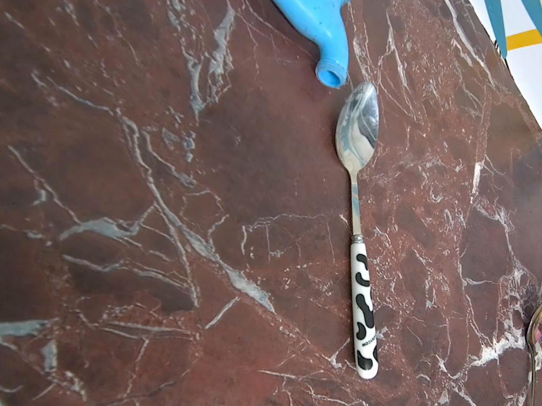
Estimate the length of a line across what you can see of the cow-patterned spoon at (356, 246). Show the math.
Physical size ≈ 17.1 cm
Edge pixels: (356, 368), (357, 86)
Size in the image = sqrt((357 - 356)^2 + (368 - 86)^2) = 282 px
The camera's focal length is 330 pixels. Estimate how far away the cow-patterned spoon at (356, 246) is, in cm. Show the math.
Depth = focal length * physical size / size in the image = 330 * 17.1 / 282 = 20.0 cm
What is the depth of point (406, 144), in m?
0.27
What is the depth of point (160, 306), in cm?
15.5
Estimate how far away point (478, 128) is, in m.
0.35
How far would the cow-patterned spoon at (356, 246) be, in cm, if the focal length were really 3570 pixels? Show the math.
Depth = focal length * physical size / size in the image = 3570 * 17.1 / 282 = 216.5 cm
